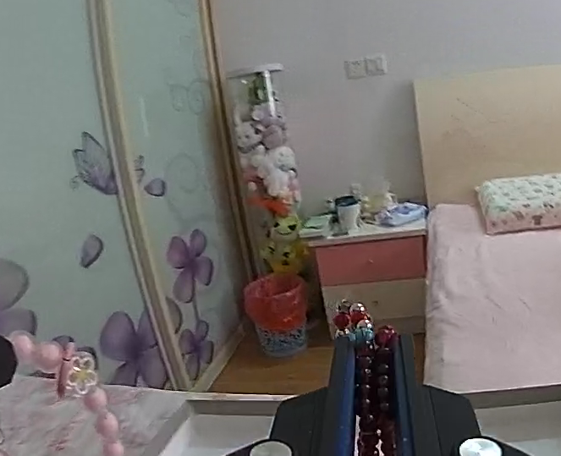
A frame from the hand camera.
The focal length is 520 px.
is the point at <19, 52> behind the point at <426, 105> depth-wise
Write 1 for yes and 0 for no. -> 0
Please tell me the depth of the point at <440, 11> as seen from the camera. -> The depth is 2.03 metres.
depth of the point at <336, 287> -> Depth: 2.10 metres.
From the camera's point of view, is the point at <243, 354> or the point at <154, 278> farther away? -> Looks like the point at <243, 354>.
